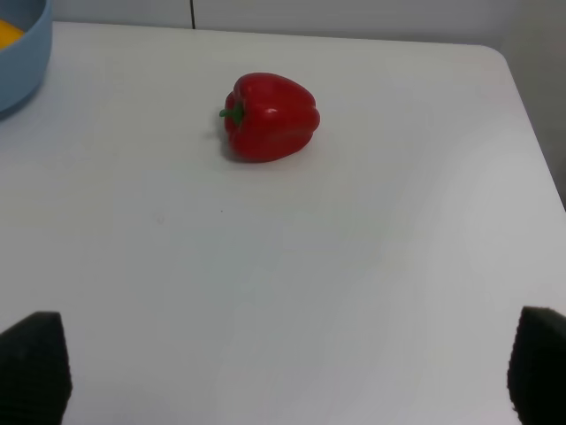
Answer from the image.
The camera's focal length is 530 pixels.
What is the direct line distance between the pepper at x=270, y=118 and the bowl at x=22, y=62? Use a full sentence. The actual distance between the pepper at x=270, y=118 and the bowl at x=22, y=62 is close to 23.5 cm.
Determine the physical width of the pepper at x=270, y=118. Tell me briefly. The breadth of the pepper at x=270, y=118 is about 9.3 cm.
Could you estimate how far the bowl at x=22, y=62 is from the camera? Use a full sentence. Relative to the camera, the bowl at x=22, y=62 sits at a depth of 49.8 cm.
